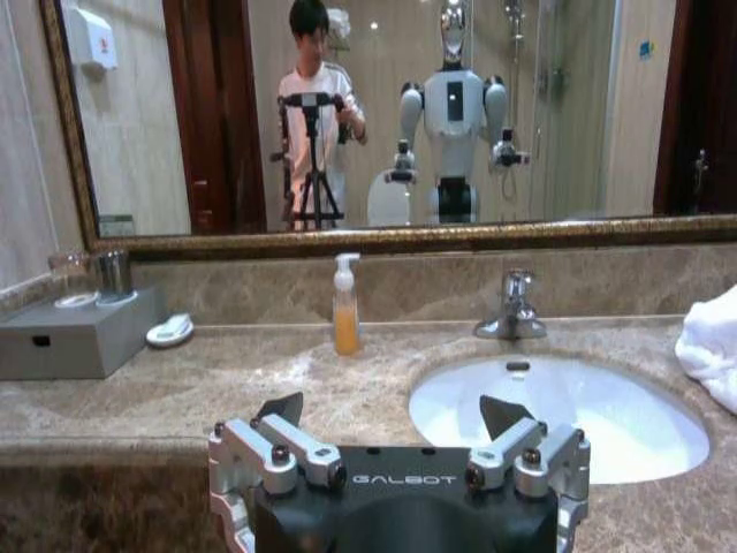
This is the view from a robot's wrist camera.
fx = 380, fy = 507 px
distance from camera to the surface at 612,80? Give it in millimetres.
about 2087 millimetres
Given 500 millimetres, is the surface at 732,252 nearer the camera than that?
no
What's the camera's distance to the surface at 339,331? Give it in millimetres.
about 751 millimetres
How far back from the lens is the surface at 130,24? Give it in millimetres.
about 1122 millimetres
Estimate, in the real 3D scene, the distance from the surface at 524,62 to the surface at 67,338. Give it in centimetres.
about 291.0 centimetres
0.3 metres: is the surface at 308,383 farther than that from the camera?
yes
